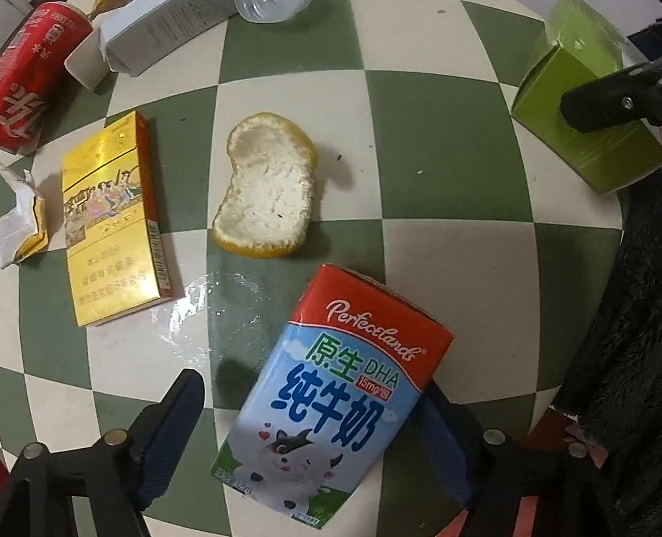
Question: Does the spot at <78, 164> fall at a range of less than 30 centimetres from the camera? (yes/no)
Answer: Yes.

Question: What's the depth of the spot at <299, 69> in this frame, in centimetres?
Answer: 14.0 centimetres.

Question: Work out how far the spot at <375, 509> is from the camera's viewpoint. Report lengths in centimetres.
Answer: 12.2 centimetres.

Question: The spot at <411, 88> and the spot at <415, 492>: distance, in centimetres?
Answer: 20.0 centimetres.

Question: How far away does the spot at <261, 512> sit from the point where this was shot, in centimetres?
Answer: 11.9 centimetres.

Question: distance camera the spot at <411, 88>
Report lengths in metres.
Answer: 0.139 metres.

